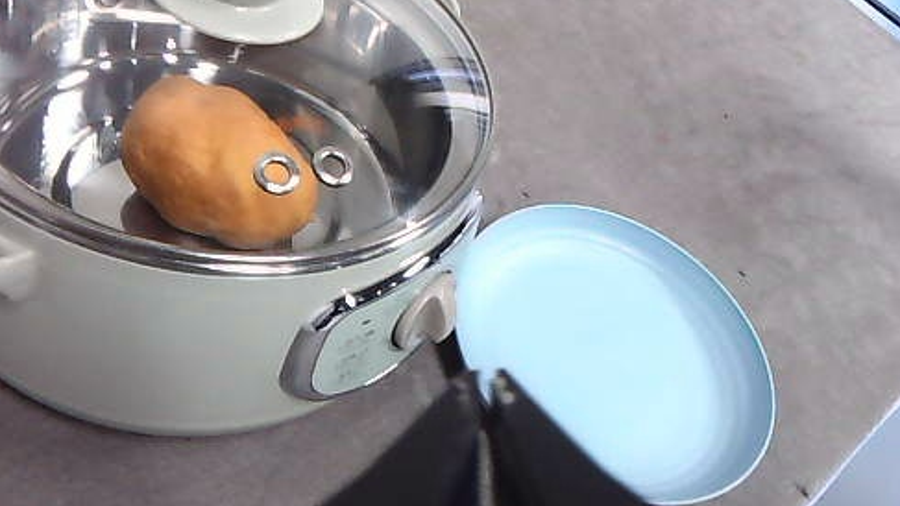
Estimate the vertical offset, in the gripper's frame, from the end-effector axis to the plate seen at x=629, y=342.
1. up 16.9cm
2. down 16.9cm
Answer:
2
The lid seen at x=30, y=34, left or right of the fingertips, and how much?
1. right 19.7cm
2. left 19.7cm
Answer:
2
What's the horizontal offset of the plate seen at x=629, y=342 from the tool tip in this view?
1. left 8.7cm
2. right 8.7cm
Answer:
2
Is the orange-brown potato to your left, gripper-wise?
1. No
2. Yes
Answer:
2
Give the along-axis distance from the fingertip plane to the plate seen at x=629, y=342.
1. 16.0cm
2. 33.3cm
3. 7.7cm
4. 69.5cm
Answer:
2
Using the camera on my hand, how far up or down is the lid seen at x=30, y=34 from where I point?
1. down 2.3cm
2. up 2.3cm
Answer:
2
